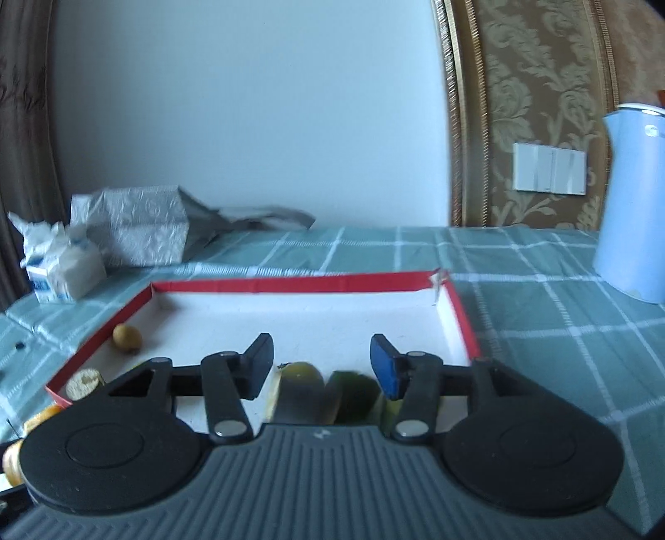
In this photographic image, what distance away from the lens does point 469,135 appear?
0.46m

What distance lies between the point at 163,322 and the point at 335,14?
64.4cm

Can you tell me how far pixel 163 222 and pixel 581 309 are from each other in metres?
0.56

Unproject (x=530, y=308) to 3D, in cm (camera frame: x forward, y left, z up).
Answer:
(25.4, -20.7, -4.4)

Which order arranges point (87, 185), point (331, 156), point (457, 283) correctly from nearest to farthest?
point (457, 283) < point (331, 156) < point (87, 185)

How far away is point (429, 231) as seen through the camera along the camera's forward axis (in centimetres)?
47.8

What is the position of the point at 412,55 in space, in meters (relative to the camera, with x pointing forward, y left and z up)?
(0.491, -0.182, 0.412)

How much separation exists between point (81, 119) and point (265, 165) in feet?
2.35

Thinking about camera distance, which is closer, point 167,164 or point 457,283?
point 457,283

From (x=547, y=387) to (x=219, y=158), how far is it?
2.427 ft

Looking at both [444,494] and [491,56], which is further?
[491,56]

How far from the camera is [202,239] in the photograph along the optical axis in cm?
48.1

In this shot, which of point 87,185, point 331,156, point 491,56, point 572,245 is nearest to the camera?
point 572,245

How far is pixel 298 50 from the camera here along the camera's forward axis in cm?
54.2

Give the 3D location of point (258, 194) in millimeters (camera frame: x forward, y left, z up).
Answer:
(698, 144, 162)

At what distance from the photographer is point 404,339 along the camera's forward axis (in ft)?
0.79

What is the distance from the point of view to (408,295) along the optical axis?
281 mm

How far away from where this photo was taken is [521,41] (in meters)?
0.36

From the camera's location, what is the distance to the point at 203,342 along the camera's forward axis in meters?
0.26

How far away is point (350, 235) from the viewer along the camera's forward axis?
1.563ft

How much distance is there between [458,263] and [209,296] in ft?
0.97

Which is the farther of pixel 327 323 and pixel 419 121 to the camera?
pixel 419 121

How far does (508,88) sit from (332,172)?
40.4cm
